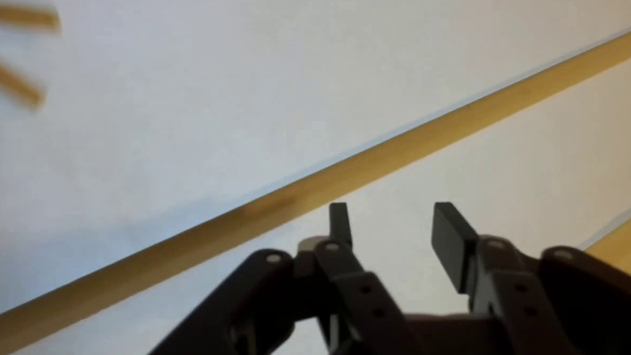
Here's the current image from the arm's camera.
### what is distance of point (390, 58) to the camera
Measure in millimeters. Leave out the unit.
285

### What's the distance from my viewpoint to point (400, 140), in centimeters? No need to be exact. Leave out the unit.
28

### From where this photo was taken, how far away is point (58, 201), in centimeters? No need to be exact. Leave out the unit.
21

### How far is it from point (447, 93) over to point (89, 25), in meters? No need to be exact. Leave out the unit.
0.24

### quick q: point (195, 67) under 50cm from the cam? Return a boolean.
True

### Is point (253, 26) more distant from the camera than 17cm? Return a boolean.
True

